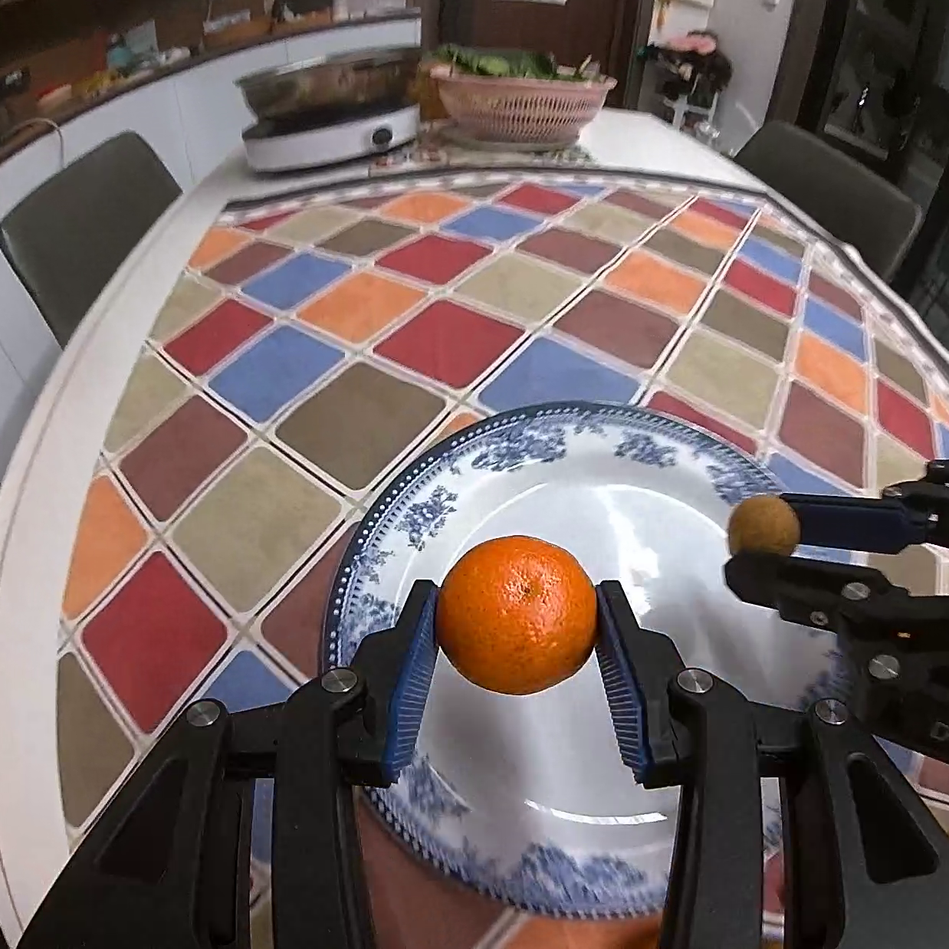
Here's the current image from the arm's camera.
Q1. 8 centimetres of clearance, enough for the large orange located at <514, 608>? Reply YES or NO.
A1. YES

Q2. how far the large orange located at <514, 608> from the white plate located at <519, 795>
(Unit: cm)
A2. Roughly 8.9 centimetres.

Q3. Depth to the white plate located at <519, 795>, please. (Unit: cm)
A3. It's about 13.5 centimetres away.

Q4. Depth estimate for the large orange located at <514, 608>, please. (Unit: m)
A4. Somewhere near 0.099 metres.

